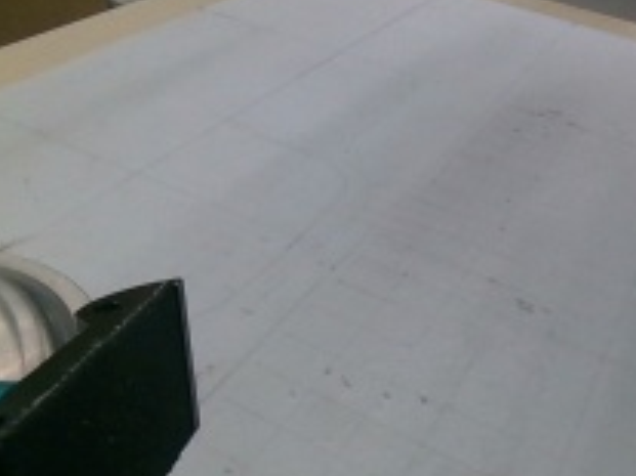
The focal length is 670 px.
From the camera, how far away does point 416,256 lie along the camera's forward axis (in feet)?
1.044

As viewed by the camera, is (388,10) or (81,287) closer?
(81,287)

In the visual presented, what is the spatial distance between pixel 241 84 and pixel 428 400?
0.912ft

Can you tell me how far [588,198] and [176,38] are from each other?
316 millimetres

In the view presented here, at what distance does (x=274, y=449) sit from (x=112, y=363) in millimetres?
169

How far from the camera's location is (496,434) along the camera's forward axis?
23.7 centimetres

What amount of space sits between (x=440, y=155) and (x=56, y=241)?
0.681 ft

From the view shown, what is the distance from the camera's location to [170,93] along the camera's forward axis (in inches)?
17.41

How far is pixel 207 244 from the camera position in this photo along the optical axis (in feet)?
1.061

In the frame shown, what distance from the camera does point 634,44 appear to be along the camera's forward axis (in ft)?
1.811

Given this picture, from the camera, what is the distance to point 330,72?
1.563ft

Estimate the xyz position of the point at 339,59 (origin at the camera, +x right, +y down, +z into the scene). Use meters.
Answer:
(0.017, -0.128, 0.492)

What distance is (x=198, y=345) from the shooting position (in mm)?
273

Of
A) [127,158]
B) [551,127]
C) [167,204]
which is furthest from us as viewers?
[551,127]

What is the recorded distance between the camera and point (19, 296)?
291mm

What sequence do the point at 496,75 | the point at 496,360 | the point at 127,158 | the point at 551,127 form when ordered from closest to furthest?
the point at 496,360, the point at 127,158, the point at 551,127, the point at 496,75

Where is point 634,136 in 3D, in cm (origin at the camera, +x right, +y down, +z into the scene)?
(21.0, -6.8, 42.2)

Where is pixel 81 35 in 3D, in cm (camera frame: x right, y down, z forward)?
(-16.4, -14.3, 51.3)

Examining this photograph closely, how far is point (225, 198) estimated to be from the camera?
0.353 meters

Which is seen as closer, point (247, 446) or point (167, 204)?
point (247, 446)

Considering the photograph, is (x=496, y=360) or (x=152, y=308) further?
(x=496, y=360)

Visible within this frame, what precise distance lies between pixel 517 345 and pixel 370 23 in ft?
1.177

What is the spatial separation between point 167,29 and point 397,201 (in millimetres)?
263
